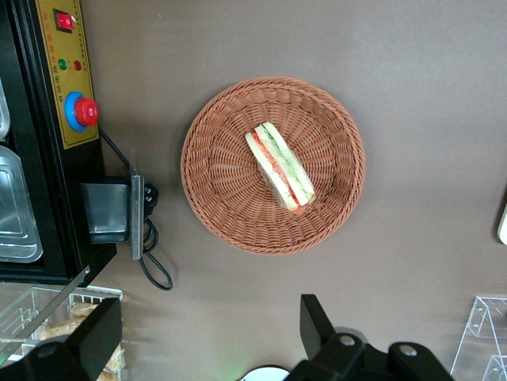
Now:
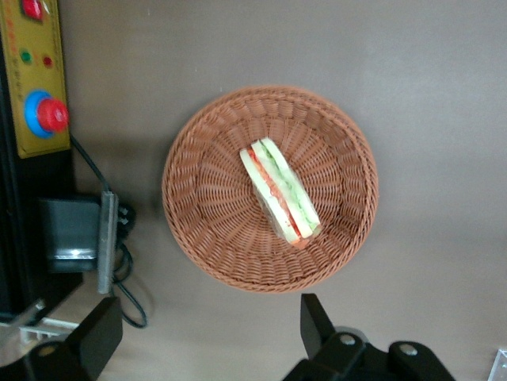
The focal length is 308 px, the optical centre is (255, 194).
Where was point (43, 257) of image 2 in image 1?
[87, 231]
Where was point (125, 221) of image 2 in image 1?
[149, 199]
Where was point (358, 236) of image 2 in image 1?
[349, 203]
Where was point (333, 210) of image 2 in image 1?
[328, 182]
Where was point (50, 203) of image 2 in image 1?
[88, 186]
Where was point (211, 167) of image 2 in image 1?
[220, 149]
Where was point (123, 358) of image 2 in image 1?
[152, 316]
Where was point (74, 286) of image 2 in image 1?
[111, 255]
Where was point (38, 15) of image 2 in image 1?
[68, 25]
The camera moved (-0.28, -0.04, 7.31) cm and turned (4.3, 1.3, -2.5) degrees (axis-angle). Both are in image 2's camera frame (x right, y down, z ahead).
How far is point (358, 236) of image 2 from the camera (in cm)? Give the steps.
Match in image 1: (349, 203)
Lens distortion: small
Corrected for the turn = (349, 203) rotated by (-4.3, -1.3, 2.5) degrees = (341, 230)
Parallax in x = 341 - 358 = -17 px
Pixels from centre = 341 - 255 = 86 px
Depth = (focal length × move right - pixels from centre × move ahead) / parallax = (308 × (-0.28) - 86 × 7.31) / (-17) = (-86.24 - 628.66) / (-17) = -714.9 / (-17) = 42.1 cm
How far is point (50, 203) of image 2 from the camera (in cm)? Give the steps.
Match in image 1: (88, 186)
Lens distortion: small
Corrected for the turn = (88, 186) rotated by (-4.3, -1.3, 2.5) degrees = (79, 202)
Parallax in x = 79 - 50 = 29 px
Pixels from centre = 79 - 255 = -176 px
Depth = (focal length × move right - pixels from centre × move ahead) / parallax = (308 × (-0.28) - (-176) × 7.31) / 29 = (-86.24 - (-1286.56)) / 29 = 1200.32 / 29 = 41.4 cm
